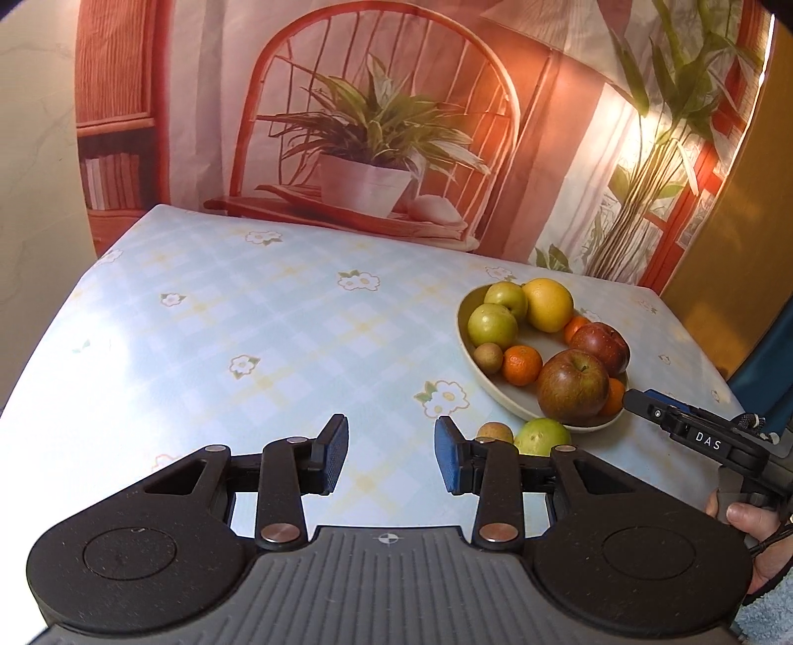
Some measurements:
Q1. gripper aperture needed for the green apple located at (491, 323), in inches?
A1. I'd say 1.8 inches.

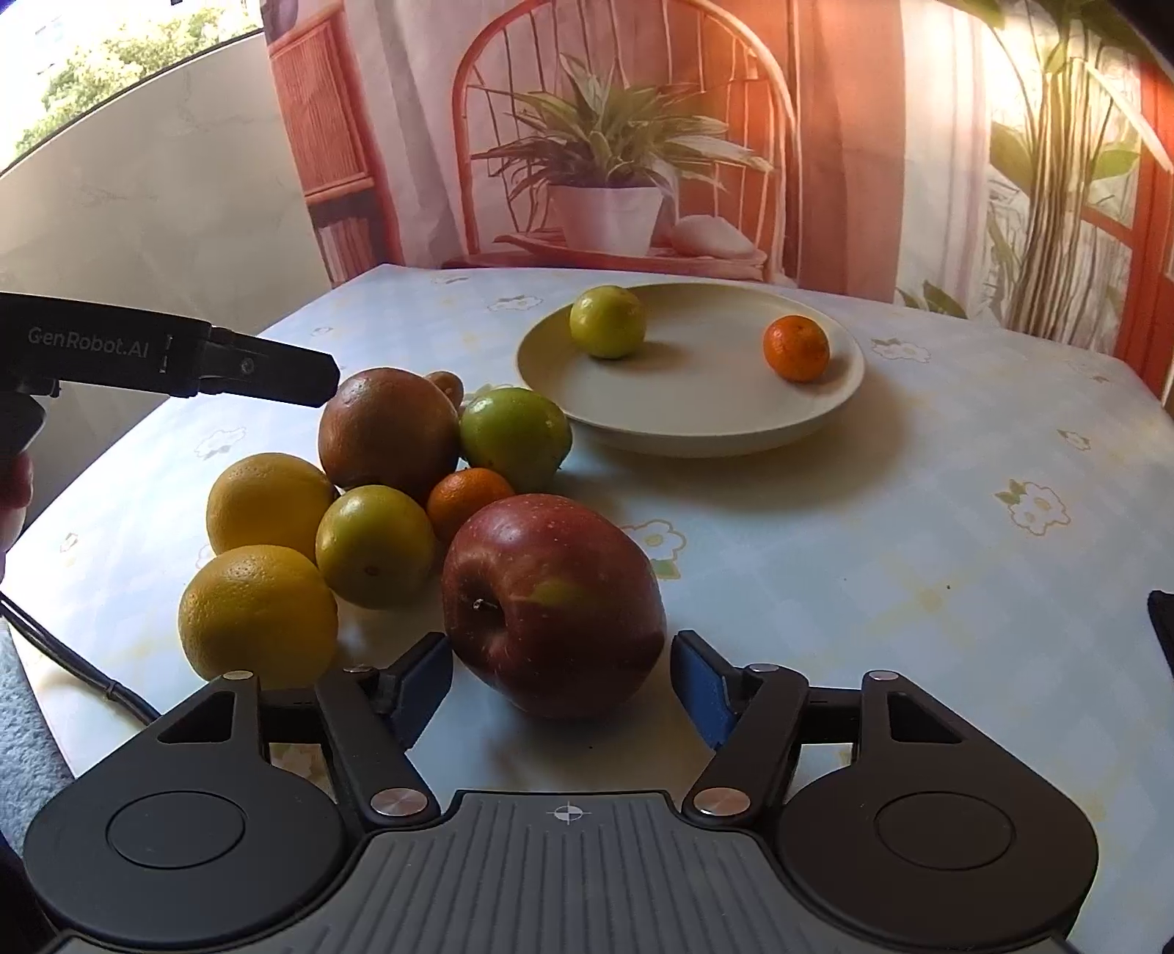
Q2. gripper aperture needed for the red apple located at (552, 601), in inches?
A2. I'd say 2.3 inches.

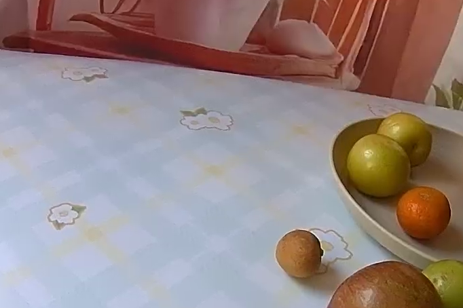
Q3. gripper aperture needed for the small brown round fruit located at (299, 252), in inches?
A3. I'd say 1.1 inches.

